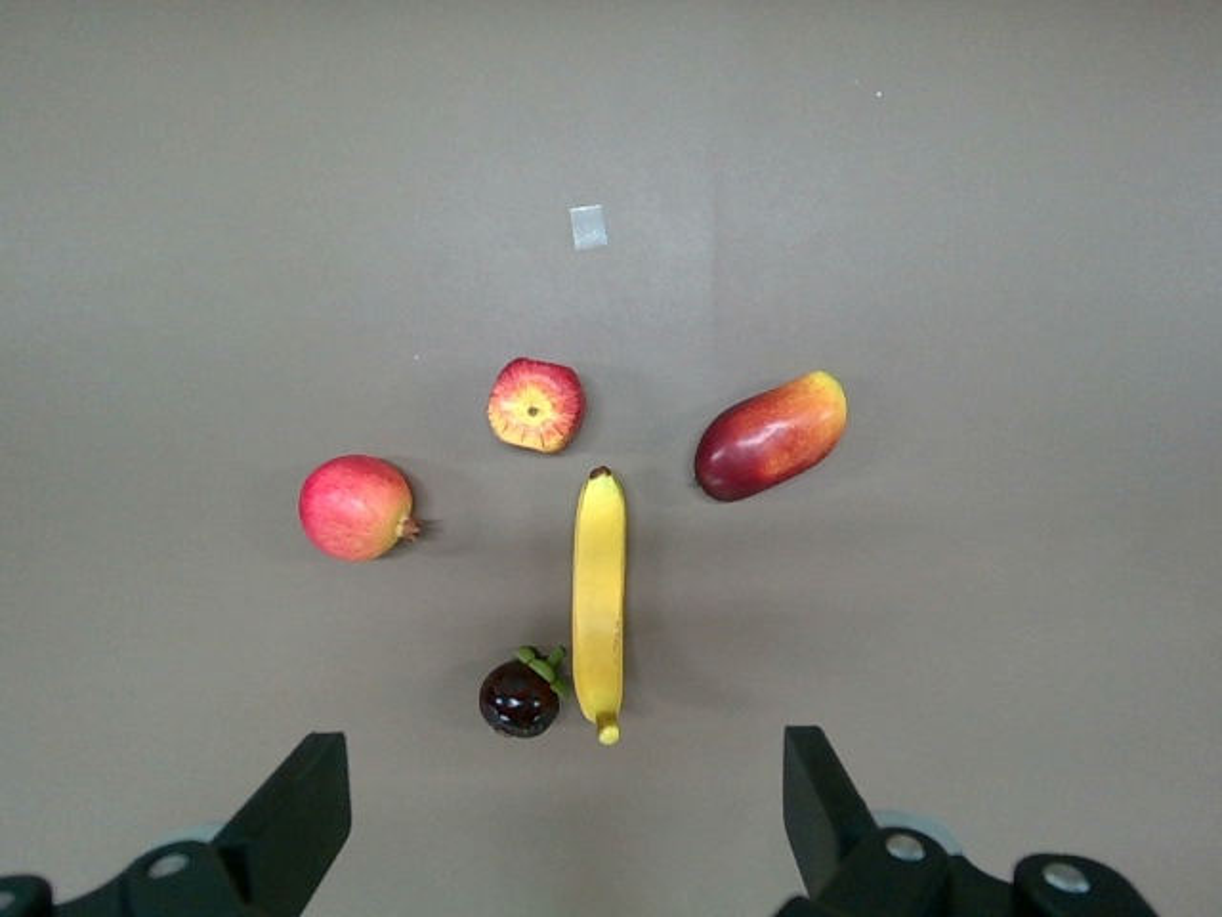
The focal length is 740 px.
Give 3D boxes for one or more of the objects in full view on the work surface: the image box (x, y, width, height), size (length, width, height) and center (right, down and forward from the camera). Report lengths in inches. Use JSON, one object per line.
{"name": "red apple", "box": [298, 455, 122, 107], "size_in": [2.9, 2.7, 2.7], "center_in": [-7.1, 1.3, 21.6]}
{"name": "yellow banana", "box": [571, 466, 55, 279], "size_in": [7.1, 1.4, 3.0], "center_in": [-0.3, 3.8, 21.5]}

